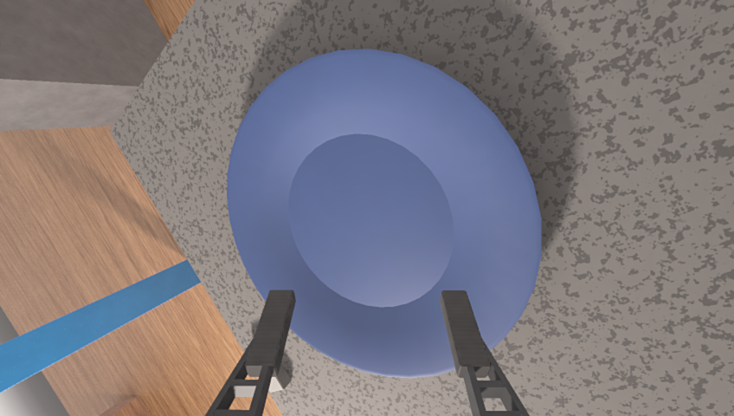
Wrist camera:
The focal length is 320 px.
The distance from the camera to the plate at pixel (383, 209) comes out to 22.2 centimetres.
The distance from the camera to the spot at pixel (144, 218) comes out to 168.4 centimetres.
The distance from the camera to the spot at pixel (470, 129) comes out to 17.3 centimetres.
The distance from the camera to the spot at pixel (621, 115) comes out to 15.8 centimetres.
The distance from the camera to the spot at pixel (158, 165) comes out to 31.7 centimetres.
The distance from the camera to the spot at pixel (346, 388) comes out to 29.2 centimetres.
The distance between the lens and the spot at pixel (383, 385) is 27.3 centimetres.
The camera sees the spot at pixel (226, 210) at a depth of 29.4 centimetres.
